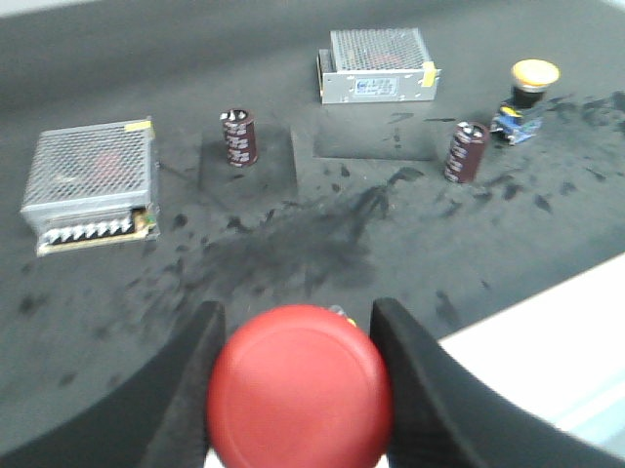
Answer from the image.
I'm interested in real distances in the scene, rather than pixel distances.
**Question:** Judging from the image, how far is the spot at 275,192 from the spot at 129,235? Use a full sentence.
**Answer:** Going straight from the spot at 275,192 to the spot at 129,235 covers 5.3 inches.

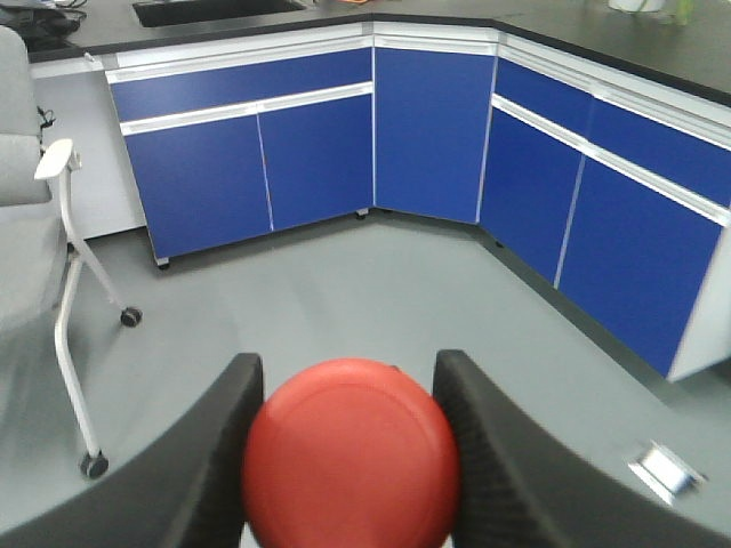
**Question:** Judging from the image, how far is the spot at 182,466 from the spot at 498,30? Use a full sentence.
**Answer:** Going straight from the spot at 182,466 to the spot at 498,30 covers 67.7 inches.

